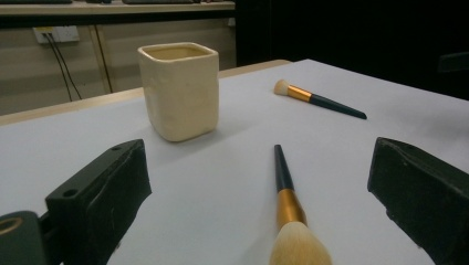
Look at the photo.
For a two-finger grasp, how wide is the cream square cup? 9.2 cm
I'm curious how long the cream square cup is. 13.3 cm
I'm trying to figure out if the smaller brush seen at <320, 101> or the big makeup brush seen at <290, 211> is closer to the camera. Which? The big makeup brush
